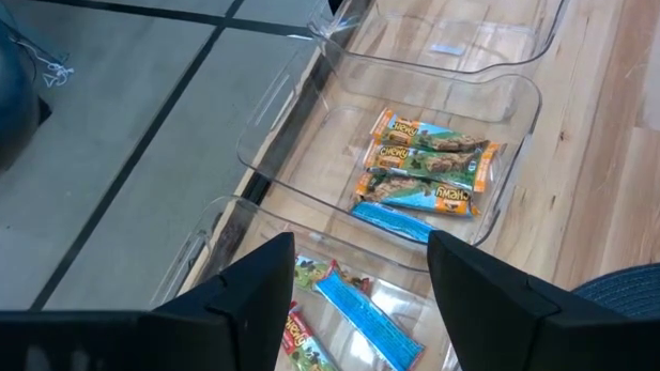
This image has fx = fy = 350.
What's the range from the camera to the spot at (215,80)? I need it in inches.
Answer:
That's 75.6 in.
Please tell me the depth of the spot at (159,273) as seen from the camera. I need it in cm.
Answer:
150.3 cm, roughly.
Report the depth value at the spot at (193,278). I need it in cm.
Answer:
The depth is 40.4 cm.
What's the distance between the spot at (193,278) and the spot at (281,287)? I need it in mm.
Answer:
Around 360 mm, point to point.
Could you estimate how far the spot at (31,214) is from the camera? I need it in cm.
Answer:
Around 192.0 cm.
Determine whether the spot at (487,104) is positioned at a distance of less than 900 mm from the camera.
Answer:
Yes.
